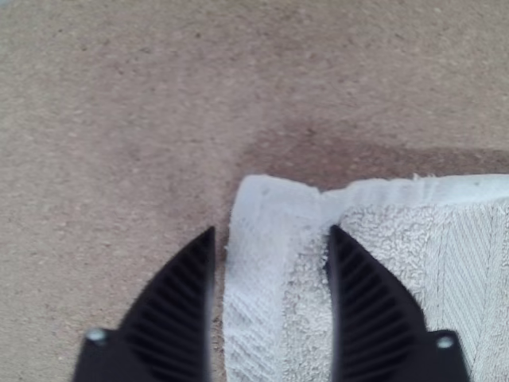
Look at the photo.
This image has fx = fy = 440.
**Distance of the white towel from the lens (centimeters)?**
Roughly 12.2 centimeters

